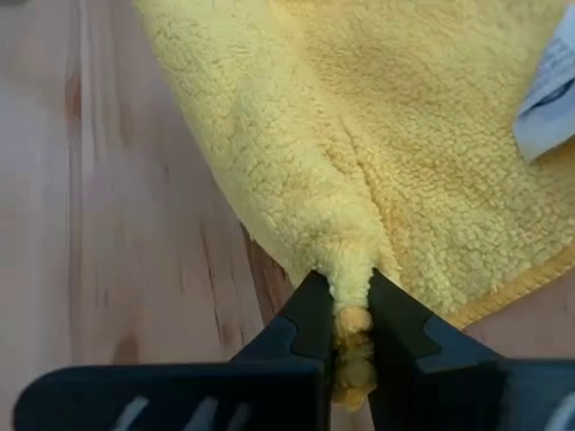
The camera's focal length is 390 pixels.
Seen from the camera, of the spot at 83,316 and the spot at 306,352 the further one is the spot at 83,316.
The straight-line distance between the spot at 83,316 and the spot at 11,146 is 4.0 inches.
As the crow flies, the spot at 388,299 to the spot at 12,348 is 5.8 inches.
